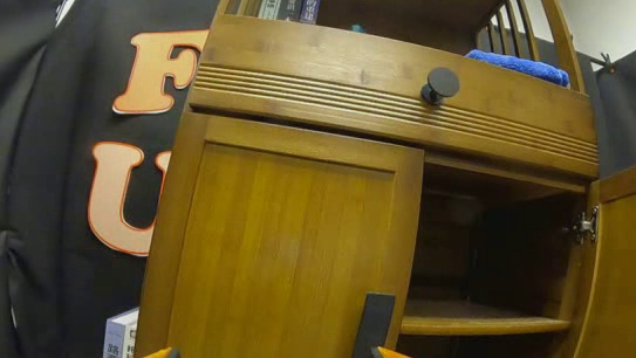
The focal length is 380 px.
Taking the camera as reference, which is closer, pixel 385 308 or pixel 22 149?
pixel 385 308

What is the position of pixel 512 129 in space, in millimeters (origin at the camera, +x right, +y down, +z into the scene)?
(249, -69, 429)

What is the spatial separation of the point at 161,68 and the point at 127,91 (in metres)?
0.12

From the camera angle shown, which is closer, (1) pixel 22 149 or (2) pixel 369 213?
(2) pixel 369 213

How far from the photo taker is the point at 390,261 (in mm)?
388

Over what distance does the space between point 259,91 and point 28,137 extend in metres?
0.86

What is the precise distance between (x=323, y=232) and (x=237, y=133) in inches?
5.89

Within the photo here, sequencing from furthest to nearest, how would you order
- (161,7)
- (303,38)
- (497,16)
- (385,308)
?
1. (161,7)
2. (497,16)
3. (303,38)
4. (385,308)

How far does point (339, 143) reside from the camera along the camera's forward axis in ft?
1.32

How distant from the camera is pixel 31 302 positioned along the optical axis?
0.81 m

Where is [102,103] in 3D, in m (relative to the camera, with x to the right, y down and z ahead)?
(-0.607, -0.244, 0.918)

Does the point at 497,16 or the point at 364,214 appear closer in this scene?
the point at 364,214

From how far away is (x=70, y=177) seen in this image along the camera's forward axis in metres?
0.90

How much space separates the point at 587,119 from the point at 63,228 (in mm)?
1232

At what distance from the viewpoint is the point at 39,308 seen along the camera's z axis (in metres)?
0.83

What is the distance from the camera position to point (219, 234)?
37.1cm

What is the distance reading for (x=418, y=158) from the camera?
0.41m

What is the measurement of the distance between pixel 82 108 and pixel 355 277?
3.149 feet

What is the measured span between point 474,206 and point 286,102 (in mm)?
558

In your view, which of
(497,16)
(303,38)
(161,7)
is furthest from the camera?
(161,7)

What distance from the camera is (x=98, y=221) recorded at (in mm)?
884

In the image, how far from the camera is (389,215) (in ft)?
1.30

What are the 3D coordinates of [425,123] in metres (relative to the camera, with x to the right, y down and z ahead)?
(0.126, -0.072, 0.419)
